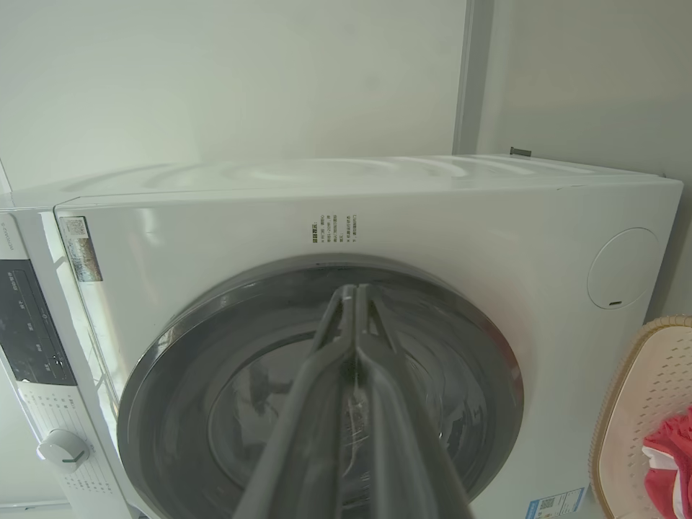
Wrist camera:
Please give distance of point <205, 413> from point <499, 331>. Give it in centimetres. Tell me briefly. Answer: 37.0cm
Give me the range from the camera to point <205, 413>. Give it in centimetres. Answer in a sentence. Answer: It's roughly 42.6cm from the lens.
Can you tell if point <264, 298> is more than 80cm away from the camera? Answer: nope
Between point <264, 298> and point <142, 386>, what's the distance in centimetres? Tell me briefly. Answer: Roughly 17.1cm in a straight line.
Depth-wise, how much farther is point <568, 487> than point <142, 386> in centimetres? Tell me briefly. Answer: About 16.6cm further away.
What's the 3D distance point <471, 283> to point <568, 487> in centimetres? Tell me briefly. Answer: Looks like 46.8cm.
